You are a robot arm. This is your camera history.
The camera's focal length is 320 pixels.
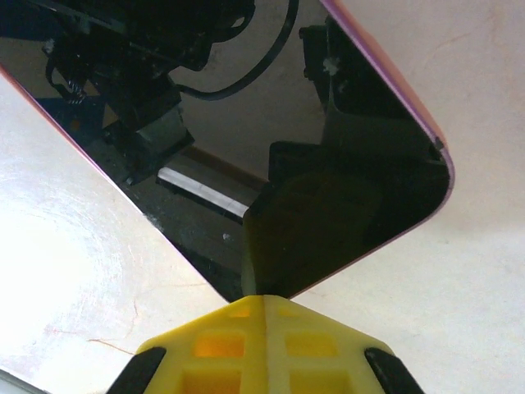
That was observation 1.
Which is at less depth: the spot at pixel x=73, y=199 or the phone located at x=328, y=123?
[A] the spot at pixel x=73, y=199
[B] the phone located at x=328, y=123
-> B
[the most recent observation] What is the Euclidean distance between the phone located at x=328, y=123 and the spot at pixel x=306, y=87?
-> 10 mm
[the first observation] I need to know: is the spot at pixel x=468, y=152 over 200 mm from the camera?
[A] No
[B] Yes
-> A
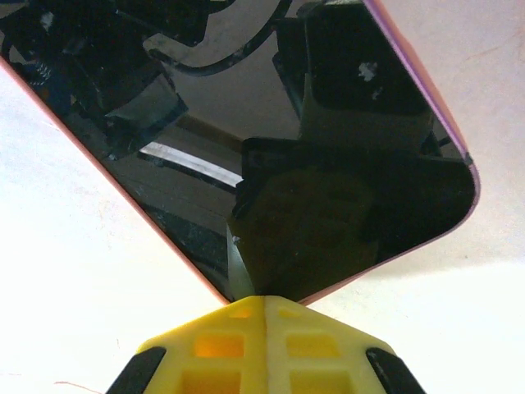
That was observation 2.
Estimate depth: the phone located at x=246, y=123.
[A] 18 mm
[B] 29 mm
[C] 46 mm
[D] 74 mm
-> D
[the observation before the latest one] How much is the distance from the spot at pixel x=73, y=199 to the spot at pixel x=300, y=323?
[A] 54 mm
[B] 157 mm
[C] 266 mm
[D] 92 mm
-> D
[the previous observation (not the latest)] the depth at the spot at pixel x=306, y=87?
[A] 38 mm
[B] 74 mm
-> B
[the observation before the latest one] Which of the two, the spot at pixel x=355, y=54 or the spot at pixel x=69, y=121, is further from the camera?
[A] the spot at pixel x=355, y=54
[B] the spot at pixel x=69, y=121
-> B
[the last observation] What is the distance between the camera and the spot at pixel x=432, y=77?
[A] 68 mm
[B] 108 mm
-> A
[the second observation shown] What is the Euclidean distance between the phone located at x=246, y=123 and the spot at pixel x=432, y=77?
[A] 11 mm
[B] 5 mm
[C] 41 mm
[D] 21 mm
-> C
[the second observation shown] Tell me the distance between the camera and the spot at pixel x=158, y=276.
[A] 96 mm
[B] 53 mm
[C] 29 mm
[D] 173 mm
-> A
